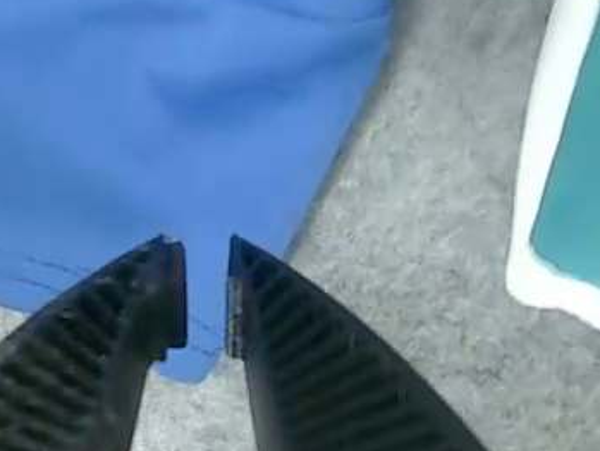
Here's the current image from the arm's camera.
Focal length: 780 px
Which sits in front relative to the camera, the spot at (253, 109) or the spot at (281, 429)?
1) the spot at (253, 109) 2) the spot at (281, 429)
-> 2
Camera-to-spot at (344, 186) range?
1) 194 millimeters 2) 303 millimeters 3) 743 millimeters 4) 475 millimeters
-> 1
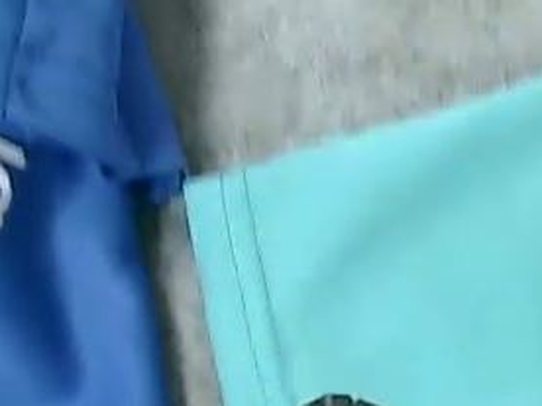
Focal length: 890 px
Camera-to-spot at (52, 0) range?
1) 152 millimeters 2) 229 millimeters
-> 2
